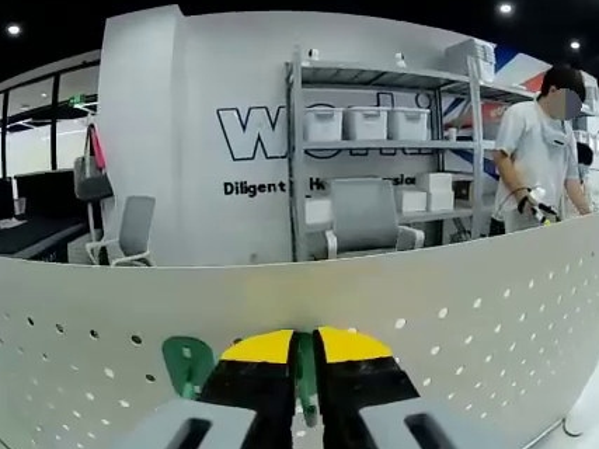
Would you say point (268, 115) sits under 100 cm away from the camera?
No
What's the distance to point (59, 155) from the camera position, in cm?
249.3 cm
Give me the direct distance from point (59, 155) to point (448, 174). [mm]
4008 mm
